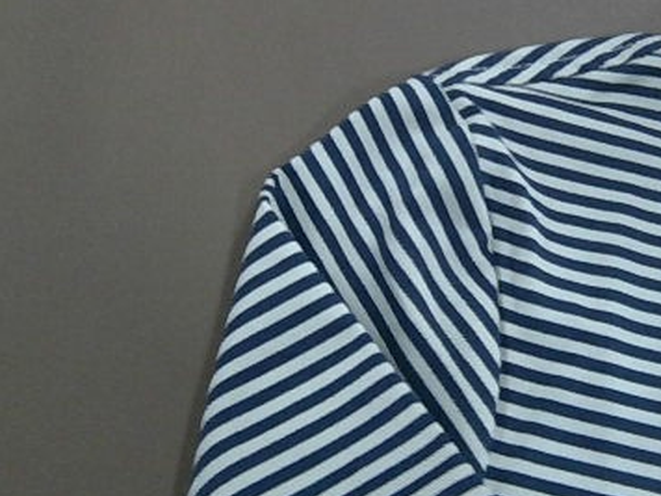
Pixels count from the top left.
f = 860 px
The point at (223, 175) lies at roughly 0.230 m from the camera.
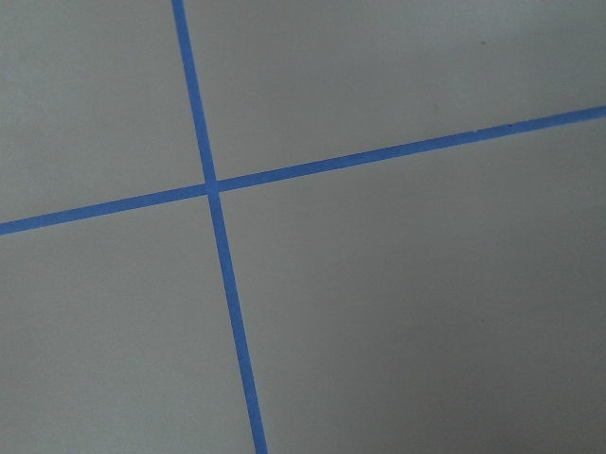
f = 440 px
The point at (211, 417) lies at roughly 0.374 m from the camera.
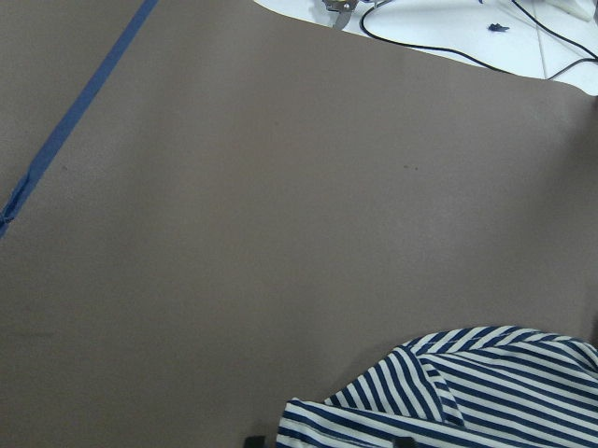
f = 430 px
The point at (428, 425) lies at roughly 0.194 m from the camera.
